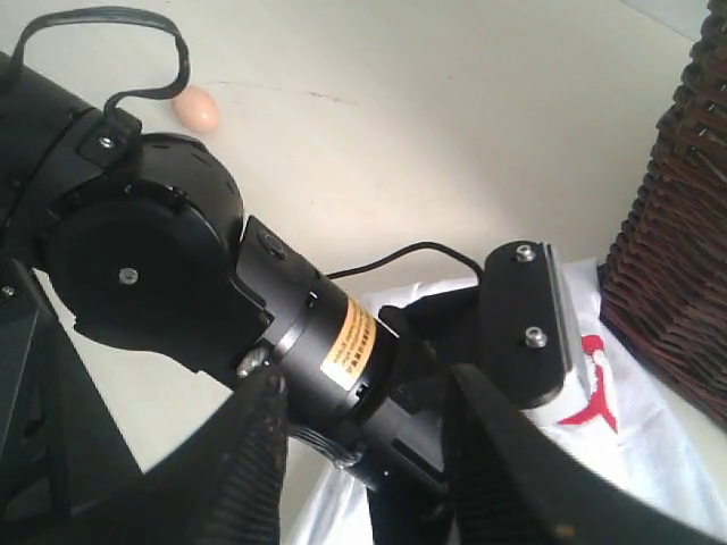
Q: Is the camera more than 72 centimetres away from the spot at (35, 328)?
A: no
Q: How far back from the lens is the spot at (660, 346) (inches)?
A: about 15.9 inches
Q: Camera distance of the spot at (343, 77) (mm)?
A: about 627 millimetres
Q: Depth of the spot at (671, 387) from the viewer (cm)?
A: about 42.5 centimetres
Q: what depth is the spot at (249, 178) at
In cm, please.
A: about 56.4 centimetres
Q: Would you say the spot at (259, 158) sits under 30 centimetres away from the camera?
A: no
